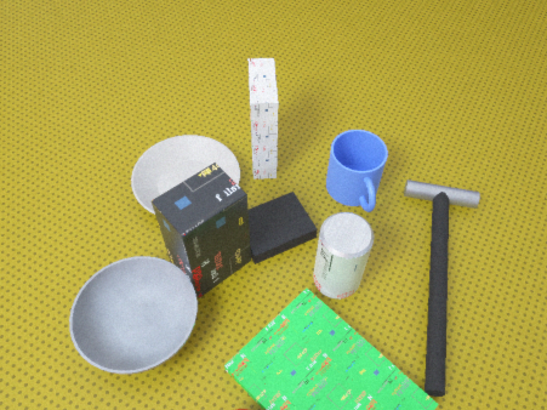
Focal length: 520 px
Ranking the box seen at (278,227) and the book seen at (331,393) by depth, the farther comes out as the box.
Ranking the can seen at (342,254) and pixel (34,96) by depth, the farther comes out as pixel (34,96).
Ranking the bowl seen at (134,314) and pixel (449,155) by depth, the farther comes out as pixel (449,155).
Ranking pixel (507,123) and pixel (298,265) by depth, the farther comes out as pixel (507,123).
